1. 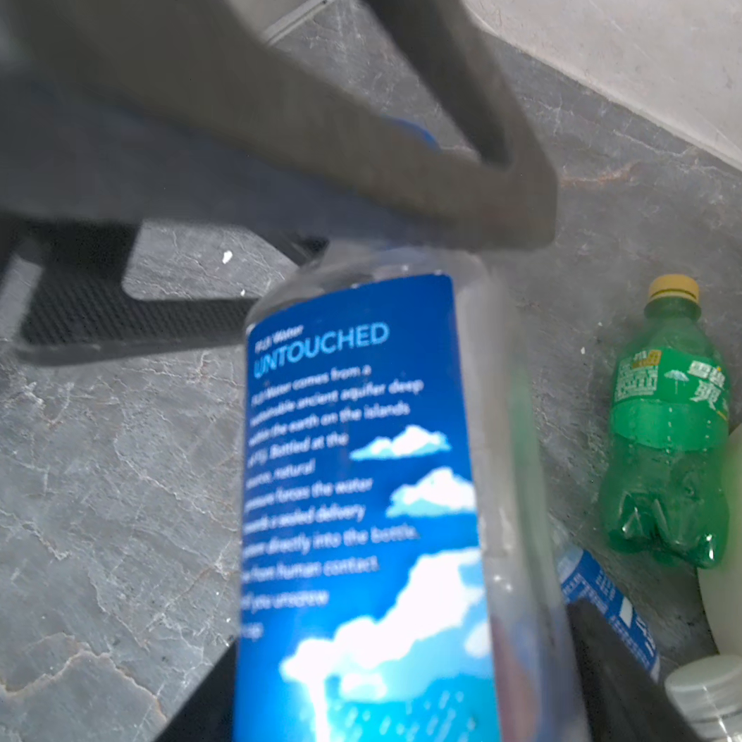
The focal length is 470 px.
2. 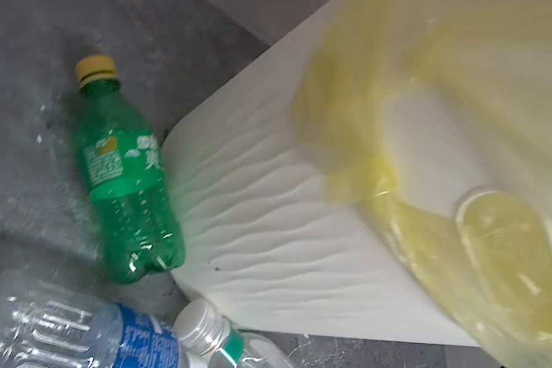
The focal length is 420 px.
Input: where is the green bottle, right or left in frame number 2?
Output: Left.
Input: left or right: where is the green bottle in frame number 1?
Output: Right.
